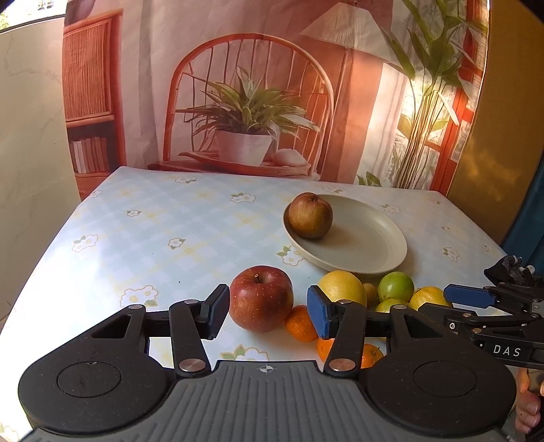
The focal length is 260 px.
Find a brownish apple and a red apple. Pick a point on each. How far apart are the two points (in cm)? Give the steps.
Brownish apple: pixel (308, 212), depth: about 34.0 cm
Red apple: pixel (261, 292), depth: about 21.1 cm
Difference in the image plane: about 9.7 cm
Depth difference = 34.0 - 21.1 = 12.9 cm
Straight-line distance = sqrt(difference in the image plane^2 + depth difference^2) = sqrt(9.7^2 + 12.9^2) = 16.1 cm
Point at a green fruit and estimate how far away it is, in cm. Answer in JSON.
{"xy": [397, 286], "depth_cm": 25.4}
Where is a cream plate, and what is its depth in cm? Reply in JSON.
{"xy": [363, 241], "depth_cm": 37.5}
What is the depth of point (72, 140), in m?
0.532
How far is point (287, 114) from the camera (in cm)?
56.3
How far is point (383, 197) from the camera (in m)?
0.532
